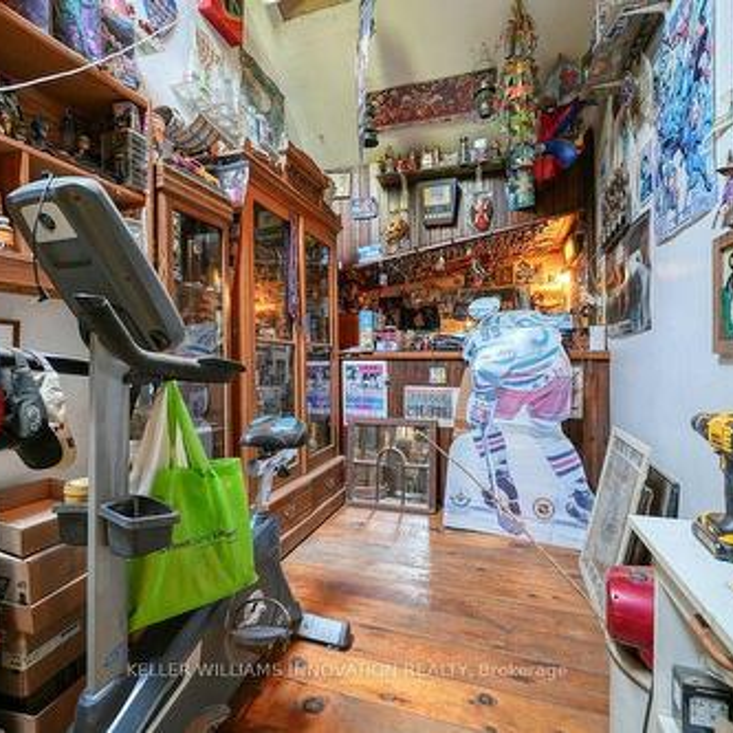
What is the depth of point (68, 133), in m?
1.672
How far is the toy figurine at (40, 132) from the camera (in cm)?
152.8
